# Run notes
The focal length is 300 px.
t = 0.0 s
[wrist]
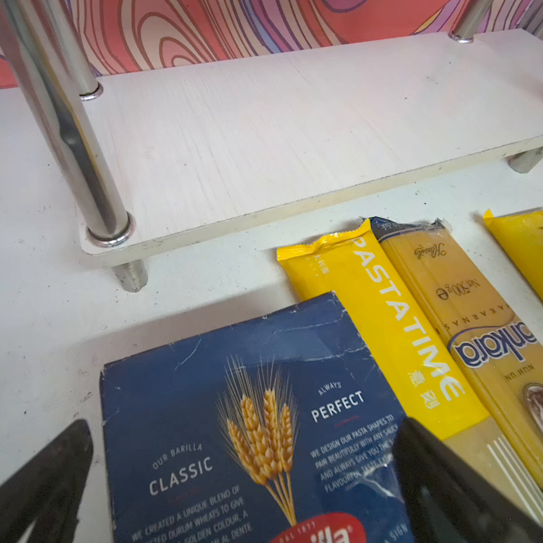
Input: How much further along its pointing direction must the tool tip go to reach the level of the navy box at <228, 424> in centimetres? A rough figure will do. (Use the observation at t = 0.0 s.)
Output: approximately 4 cm
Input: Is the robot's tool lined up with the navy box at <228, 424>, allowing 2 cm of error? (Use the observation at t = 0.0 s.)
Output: no
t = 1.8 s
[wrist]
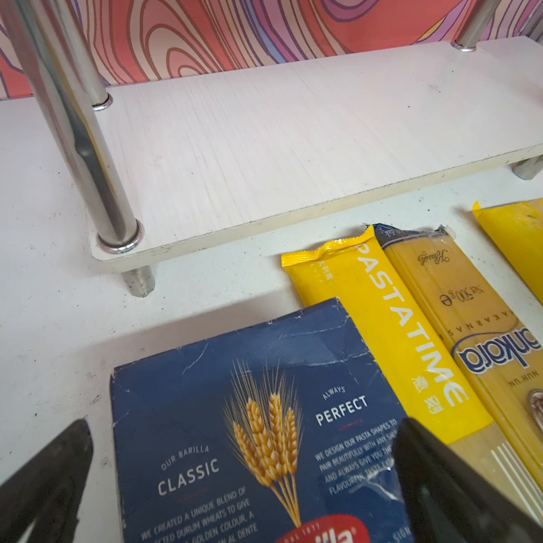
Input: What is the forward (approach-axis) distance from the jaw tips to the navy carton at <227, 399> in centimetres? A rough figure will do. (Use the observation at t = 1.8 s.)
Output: approximately 5 cm
